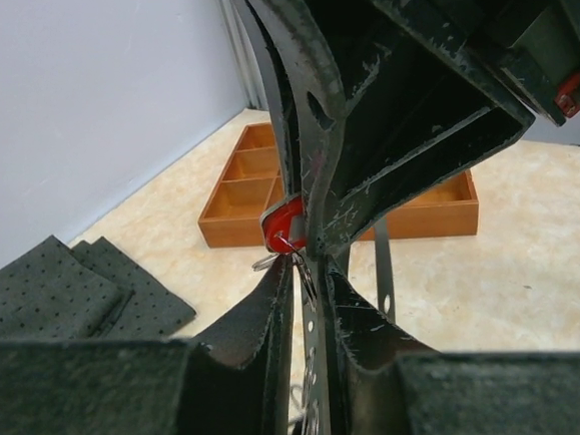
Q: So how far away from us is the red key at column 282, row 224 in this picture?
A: 134 mm.
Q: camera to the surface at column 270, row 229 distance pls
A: 136 mm.
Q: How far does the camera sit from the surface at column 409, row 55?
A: 98 mm.
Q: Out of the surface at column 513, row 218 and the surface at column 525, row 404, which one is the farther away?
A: The surface at column 513, row 218.
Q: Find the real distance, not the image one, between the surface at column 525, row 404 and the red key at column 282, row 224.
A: 106 mm.
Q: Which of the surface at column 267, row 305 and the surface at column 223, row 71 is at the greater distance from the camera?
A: The surface at column 223, row 71.
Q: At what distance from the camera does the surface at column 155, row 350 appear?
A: 34 mm.
